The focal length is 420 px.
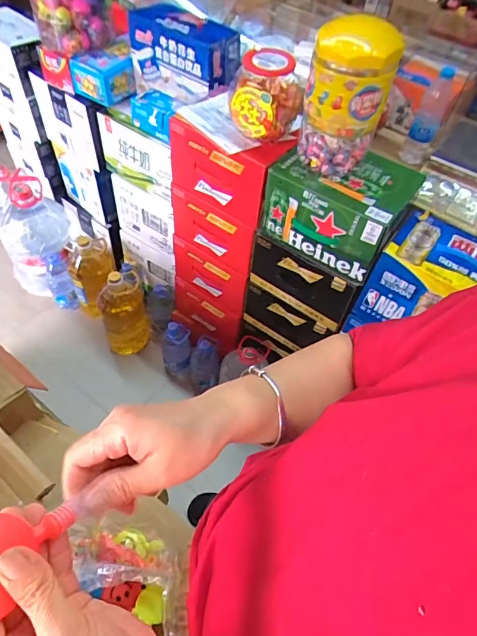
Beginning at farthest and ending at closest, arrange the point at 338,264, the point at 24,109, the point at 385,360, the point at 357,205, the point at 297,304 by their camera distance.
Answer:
the point at 24,109, the point at 297,304, the point at 338,264, the point at 357,205, the point at 385,360

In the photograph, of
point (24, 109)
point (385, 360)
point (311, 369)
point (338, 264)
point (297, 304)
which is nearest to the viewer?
point (385, 360)

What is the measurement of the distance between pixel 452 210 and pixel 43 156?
136.5cm

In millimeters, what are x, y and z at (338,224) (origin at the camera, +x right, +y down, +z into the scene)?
(200, -187, 859)

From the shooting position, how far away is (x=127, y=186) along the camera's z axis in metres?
1.372

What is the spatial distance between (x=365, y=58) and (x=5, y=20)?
1340 mm

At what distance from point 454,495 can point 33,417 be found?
31.14 inches

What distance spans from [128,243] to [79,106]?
455mm

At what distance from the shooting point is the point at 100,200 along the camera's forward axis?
60.10 inches

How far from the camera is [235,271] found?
119.2 centimetres

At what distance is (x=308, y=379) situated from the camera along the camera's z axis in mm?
389

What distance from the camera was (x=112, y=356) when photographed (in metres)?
1.594

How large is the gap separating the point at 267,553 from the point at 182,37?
3.980ft

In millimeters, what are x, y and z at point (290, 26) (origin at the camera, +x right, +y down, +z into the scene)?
(152, -852, 1268)

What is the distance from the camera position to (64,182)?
165.0 centimetres

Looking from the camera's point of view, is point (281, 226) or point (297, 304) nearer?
point (281, 226)

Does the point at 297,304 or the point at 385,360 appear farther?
the point at 297,304

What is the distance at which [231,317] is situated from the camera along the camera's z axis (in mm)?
1328

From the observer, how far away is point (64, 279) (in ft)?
5.337

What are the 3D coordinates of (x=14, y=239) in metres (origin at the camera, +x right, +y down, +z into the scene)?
(-0.815, -0.285, 1.537)

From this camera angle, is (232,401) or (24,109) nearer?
(232,401)

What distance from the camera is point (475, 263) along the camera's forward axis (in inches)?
34.48

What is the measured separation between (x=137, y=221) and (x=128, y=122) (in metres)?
0.310
